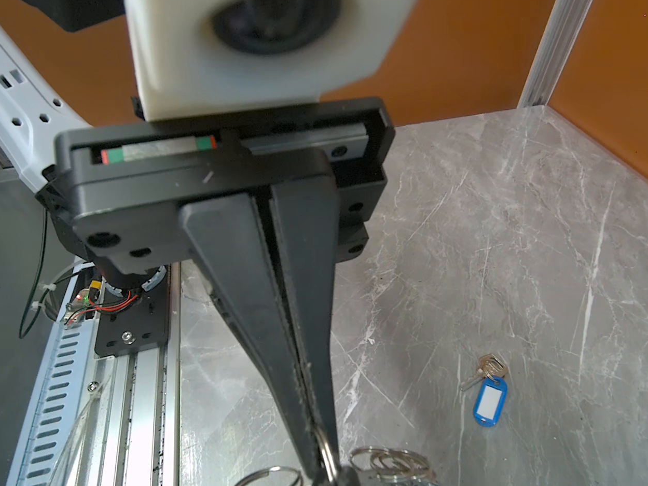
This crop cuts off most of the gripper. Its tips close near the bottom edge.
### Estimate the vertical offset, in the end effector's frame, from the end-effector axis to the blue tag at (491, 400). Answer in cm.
Down by 15.1 centimeters.

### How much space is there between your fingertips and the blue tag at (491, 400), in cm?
Around 28.1 centimeters.

